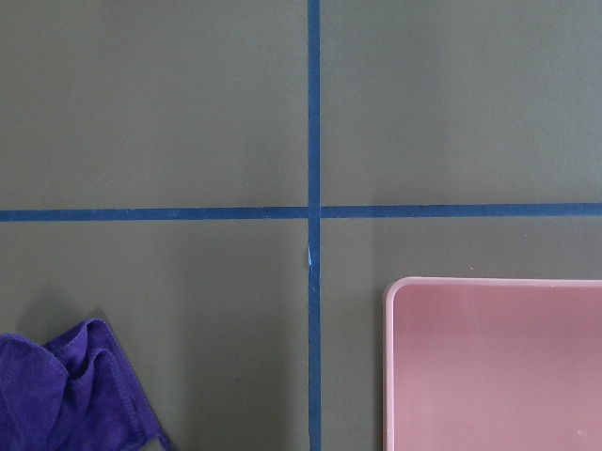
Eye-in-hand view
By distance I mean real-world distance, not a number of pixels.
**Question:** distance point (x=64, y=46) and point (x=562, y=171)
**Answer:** about 444 millimeters

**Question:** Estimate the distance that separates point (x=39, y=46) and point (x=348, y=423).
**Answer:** about 428 millimeters

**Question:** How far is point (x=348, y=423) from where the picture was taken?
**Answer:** about 355 millimeters

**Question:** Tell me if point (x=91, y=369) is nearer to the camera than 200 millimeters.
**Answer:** no

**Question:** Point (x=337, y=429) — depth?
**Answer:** about 355 millimeters

